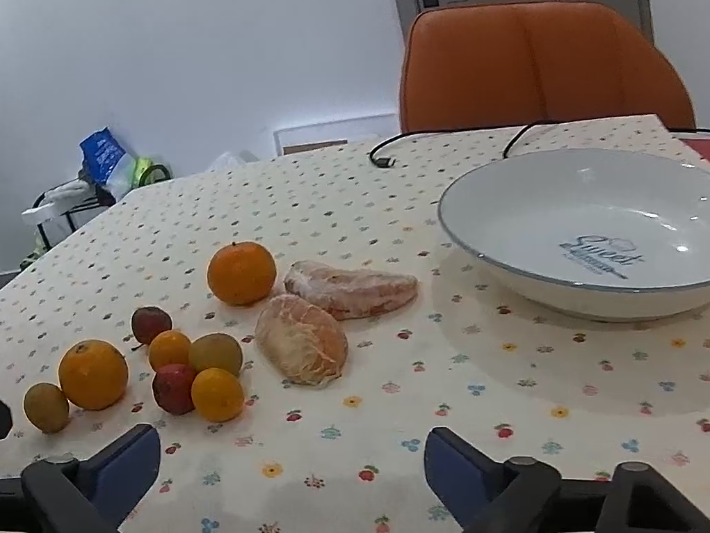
Which way should a virtual pan shift the view, right or left, so that the white bowl located at (590, 233) drifts toward the edge? left
Taking min over x of the image's centre point and the white bowl located at (590, 233), which would be picked, the object or the centre? the centre
